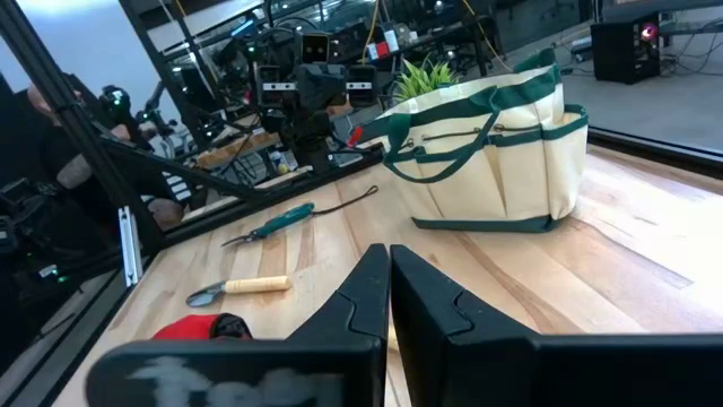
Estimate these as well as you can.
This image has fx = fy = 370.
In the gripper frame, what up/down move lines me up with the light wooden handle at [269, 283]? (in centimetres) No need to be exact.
Down: 19 cm
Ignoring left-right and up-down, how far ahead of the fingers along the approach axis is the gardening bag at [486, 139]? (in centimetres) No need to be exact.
Approximately 23 cm
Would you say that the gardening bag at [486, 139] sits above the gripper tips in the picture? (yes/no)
Yes
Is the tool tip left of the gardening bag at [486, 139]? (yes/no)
Yes
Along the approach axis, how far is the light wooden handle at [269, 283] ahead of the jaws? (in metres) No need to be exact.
Approximately 0.29 m
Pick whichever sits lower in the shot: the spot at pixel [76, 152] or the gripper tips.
The gripper tips
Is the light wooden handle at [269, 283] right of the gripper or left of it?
Left
